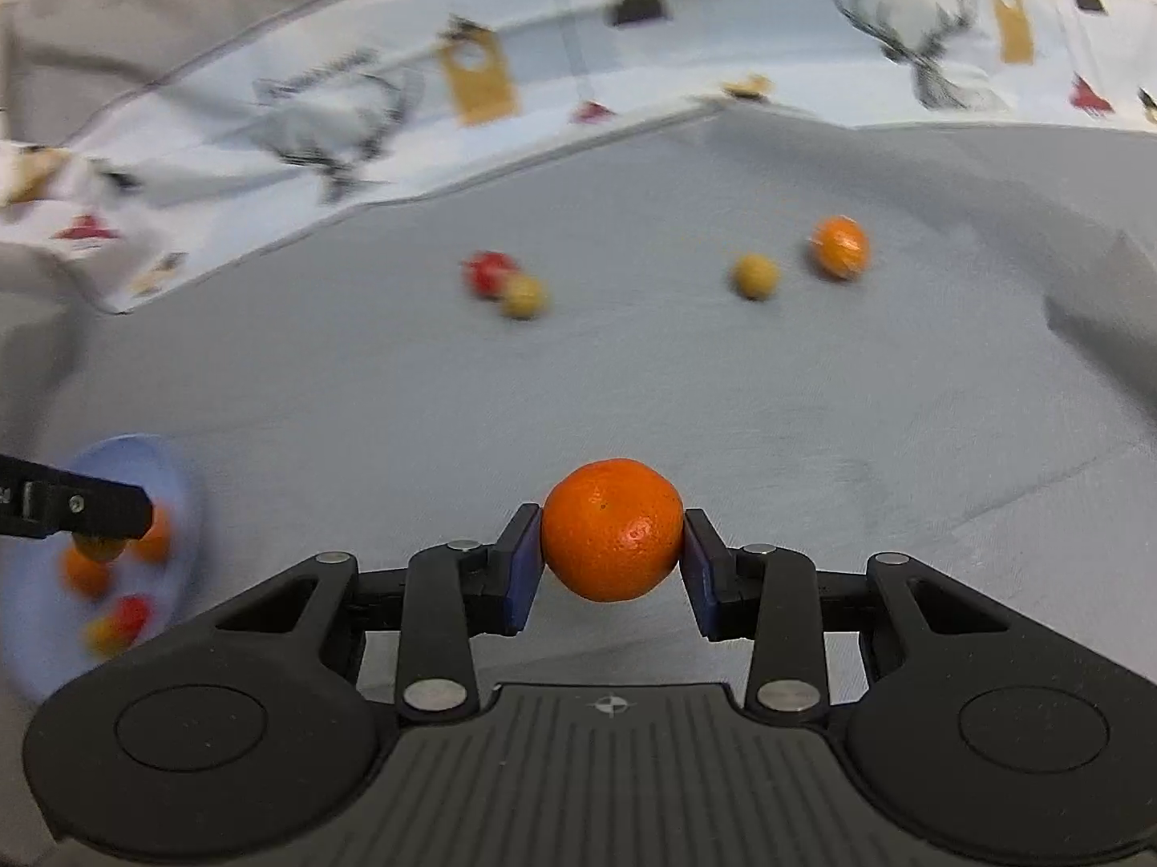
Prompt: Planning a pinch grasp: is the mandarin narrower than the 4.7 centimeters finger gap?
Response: yes

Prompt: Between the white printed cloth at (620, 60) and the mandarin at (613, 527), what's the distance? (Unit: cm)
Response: 52.8 centimeters

